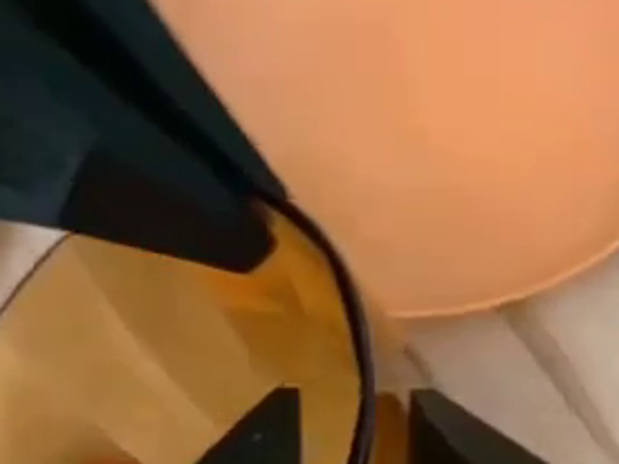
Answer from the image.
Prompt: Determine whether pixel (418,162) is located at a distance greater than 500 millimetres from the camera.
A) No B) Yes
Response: A

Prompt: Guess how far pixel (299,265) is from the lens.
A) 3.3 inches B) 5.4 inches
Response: B

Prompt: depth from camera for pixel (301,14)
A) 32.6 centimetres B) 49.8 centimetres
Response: A

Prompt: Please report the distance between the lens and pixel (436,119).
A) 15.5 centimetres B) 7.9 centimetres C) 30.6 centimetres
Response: C

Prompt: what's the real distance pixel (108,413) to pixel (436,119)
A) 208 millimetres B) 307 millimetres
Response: A

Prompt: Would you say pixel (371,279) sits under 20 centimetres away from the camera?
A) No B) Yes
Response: A

